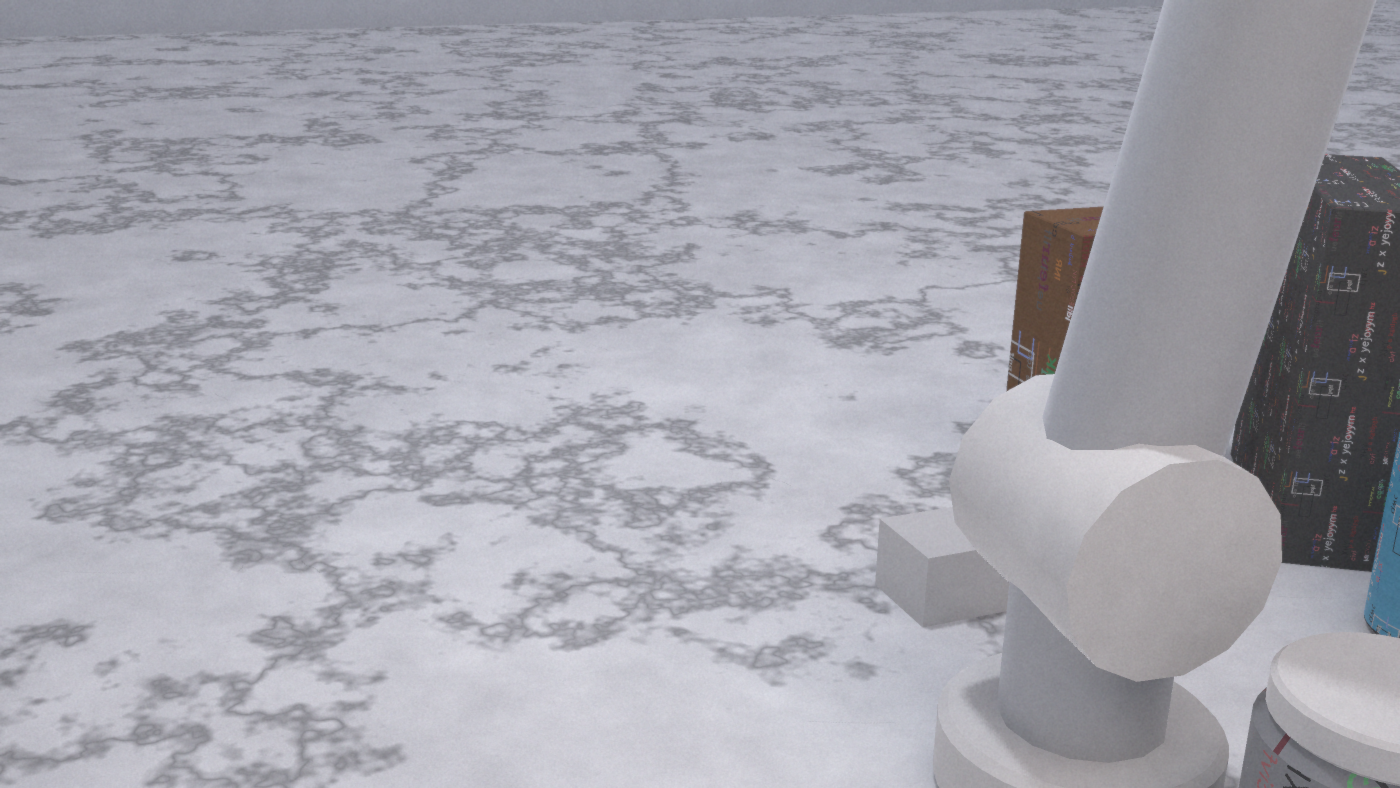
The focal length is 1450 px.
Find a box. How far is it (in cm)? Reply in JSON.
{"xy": [1331, 371], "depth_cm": 78.2}
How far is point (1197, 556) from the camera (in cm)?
53.2
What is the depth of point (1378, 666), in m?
0.505
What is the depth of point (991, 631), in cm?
74.2
